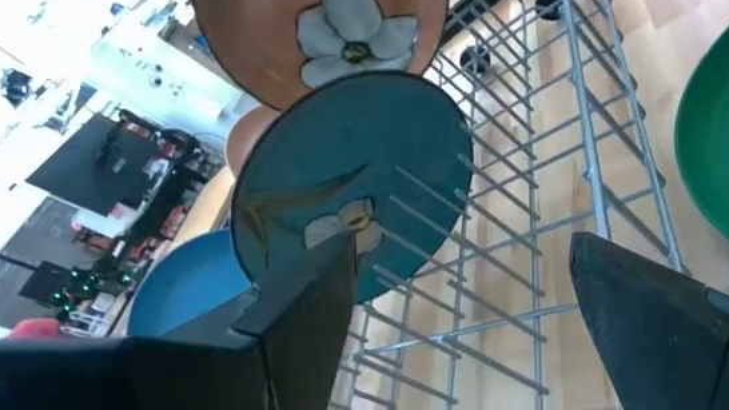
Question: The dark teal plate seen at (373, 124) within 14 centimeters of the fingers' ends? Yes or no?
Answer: no

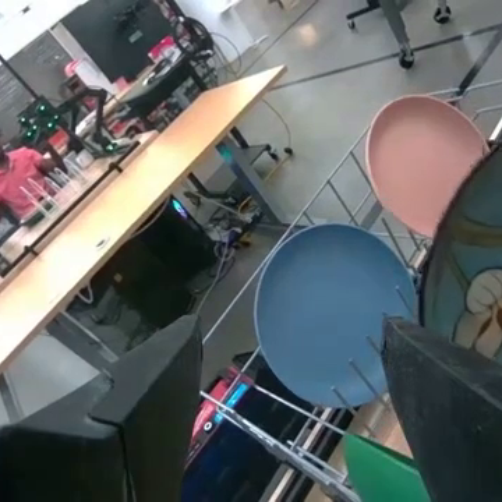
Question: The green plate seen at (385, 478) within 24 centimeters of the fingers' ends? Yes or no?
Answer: yes

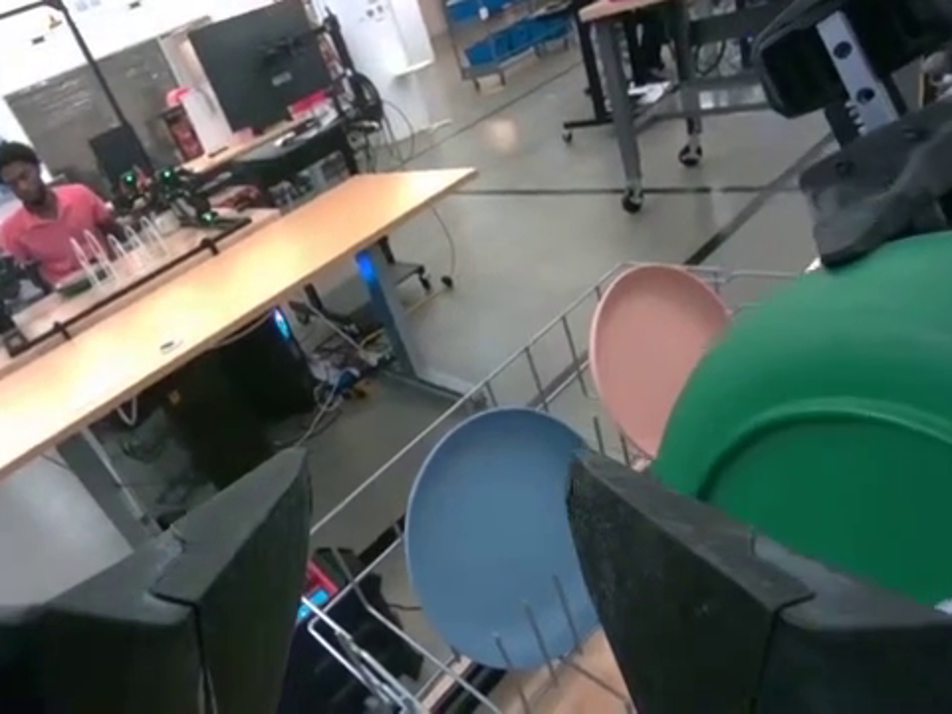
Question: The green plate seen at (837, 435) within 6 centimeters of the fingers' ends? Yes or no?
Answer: no

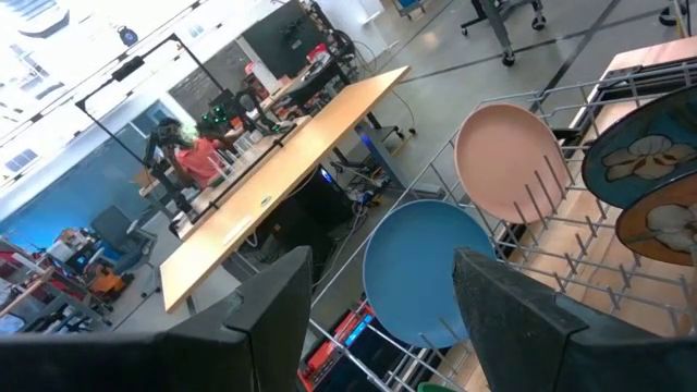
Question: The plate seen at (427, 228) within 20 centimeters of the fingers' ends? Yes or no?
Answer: no

